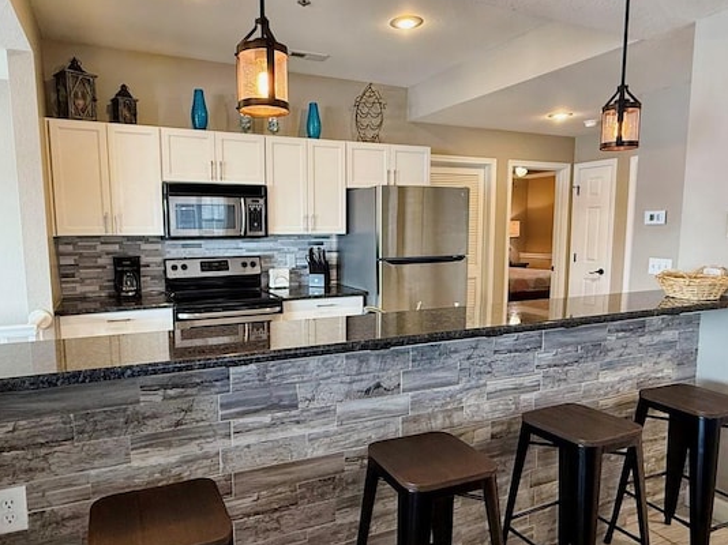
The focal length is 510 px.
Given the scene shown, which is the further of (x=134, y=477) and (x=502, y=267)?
(x=502, y=267)

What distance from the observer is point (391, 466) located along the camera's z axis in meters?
1.45

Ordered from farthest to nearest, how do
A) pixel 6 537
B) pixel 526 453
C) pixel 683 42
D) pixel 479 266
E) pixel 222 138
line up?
pixel 479 266 → pixel 222 138 → pixel 683 42 → pixel 526 453 → pixel 6 537

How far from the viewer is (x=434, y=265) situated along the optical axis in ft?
12.8

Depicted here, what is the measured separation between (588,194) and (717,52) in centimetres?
278

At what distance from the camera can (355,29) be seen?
10.7 feet

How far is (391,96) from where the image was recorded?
4.59 meters

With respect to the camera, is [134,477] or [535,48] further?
[535,48]

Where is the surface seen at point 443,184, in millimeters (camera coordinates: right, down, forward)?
(761, -840, 4932)

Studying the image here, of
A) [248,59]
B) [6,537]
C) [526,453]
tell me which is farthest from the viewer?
[526,453]

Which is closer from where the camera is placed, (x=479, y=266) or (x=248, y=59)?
(x=248, y=59)

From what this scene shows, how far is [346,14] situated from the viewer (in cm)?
303

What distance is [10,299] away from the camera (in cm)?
328

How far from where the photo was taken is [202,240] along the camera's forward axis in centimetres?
387

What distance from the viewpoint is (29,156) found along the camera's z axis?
9.00 feet

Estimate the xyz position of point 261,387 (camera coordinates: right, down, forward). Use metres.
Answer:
(-0.32, 0.36, 1.54)

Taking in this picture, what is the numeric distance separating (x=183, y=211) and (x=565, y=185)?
3.94 meters

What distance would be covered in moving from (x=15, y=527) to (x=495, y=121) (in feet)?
14.8

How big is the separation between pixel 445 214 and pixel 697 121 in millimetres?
1718

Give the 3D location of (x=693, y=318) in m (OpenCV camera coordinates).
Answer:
(1.59, 0.22, 2.51)

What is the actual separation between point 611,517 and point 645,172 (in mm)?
3173

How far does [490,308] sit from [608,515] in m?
1.17

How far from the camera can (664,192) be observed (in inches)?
169
